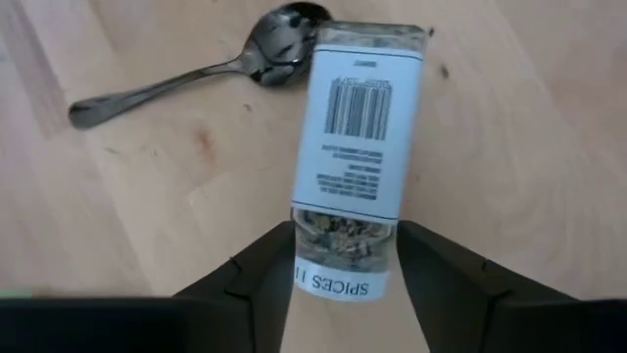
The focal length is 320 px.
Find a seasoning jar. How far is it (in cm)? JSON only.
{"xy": [366, 70], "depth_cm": 11.5}
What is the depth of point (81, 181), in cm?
19.5
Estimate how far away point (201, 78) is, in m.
0.18
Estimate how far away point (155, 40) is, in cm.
18.4
